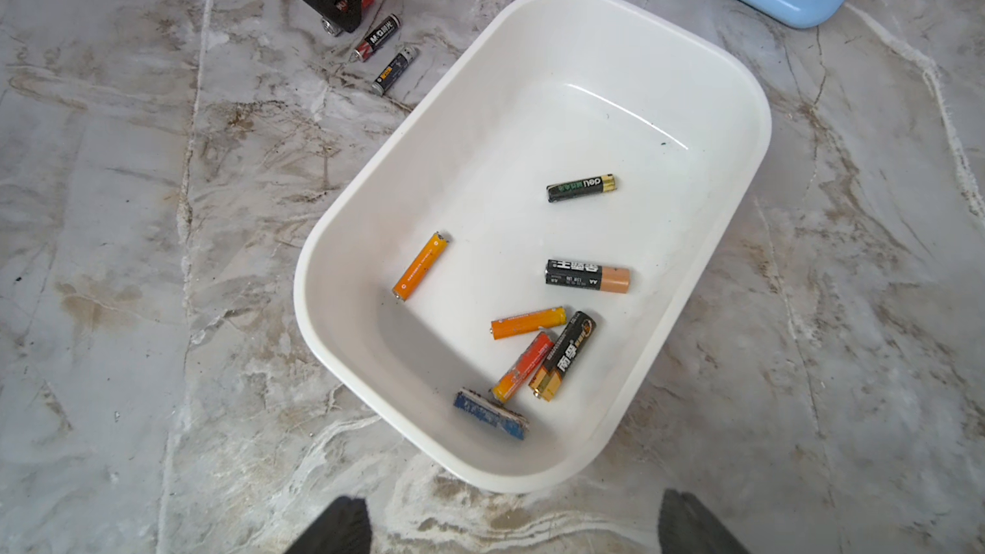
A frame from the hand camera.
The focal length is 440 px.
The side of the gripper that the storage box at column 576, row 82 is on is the right.
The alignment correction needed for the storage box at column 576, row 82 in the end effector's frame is 1.6 inches right and 2.3 inches up.
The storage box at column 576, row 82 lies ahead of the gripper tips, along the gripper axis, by 10.6 inches.
